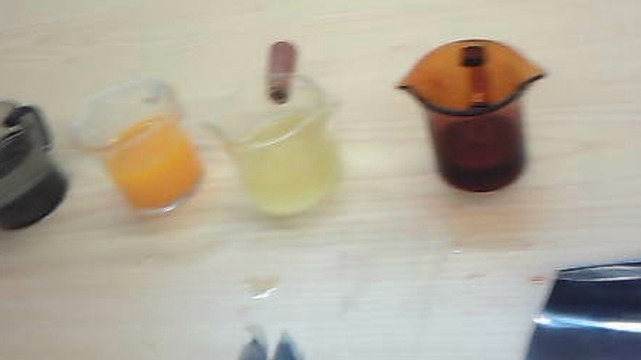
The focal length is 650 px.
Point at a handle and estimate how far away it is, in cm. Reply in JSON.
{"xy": [26, 116], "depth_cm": 41.7}
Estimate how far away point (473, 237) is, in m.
0.326
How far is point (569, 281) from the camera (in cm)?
27.2
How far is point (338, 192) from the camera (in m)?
0.370
